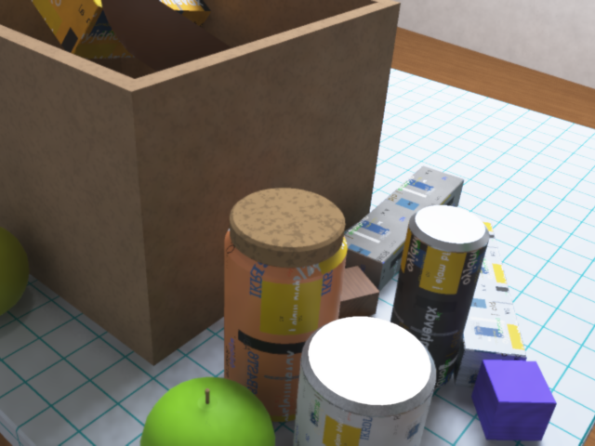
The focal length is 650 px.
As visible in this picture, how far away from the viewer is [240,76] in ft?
1.44

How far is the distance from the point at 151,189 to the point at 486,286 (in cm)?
28.7

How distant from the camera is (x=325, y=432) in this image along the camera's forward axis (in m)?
0.34

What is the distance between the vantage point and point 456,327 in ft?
1.48

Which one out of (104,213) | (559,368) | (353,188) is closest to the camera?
(104,213)

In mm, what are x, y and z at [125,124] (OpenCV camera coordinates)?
(-103, -59, 383)

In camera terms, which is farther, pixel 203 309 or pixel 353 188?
pixel 353 188

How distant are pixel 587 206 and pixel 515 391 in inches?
14.46

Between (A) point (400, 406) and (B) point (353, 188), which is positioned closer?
(A) point (400, 406)

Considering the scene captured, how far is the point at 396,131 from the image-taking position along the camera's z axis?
870 mm

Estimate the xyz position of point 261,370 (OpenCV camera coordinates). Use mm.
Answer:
(-23, 96, 418)

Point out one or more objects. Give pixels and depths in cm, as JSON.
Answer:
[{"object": "block", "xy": [512, 400], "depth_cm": 43.1}, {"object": "can", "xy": [439, 281], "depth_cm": 42.5}, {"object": "jar", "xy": [279, 289], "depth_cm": 38.0}, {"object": "box", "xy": [390, 221], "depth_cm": 61.5}]

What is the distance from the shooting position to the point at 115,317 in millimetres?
494

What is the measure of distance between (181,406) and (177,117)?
0.18 metres

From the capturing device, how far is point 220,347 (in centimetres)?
50.7

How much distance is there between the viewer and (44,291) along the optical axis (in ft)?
1.80

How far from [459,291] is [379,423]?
5.23 inches

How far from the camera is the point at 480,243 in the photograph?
0.42 m
